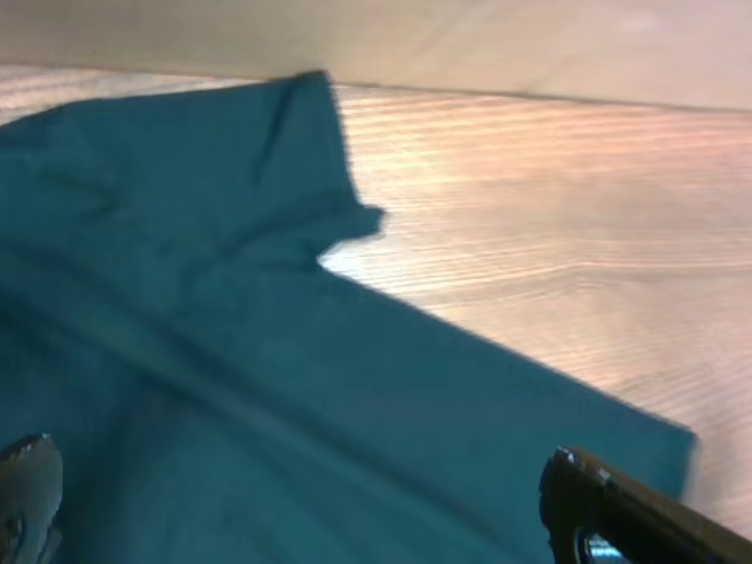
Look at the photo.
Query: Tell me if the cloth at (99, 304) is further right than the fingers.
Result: no
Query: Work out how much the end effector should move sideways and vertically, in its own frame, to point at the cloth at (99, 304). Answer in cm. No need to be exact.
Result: left 12 centimeters; down 8 centimeters
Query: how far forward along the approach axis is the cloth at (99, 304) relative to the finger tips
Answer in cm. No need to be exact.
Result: 20 centimeters
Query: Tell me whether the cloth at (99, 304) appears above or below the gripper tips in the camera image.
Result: above
